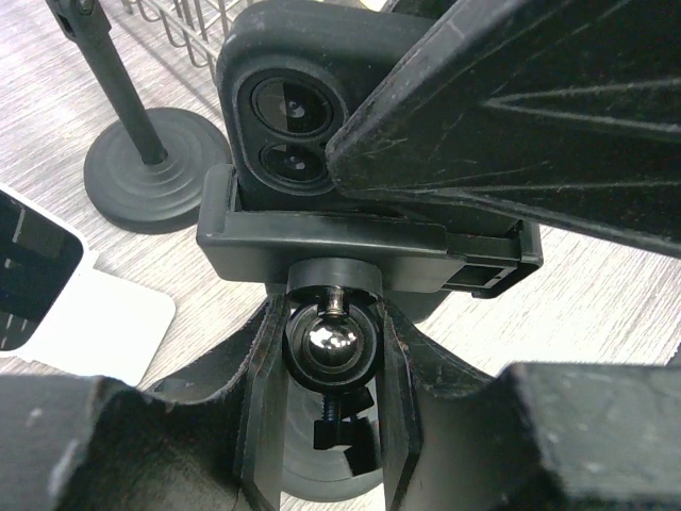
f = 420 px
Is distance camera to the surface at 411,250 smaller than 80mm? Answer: No.
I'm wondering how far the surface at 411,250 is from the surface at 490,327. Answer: 214mm.
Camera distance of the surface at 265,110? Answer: 83mm.
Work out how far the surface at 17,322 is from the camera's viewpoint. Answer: 211mm.
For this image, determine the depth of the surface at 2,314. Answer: 206mm.
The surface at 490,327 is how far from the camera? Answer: 297mm.
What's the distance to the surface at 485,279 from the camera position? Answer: 127mm.
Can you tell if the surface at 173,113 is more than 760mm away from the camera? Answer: No.
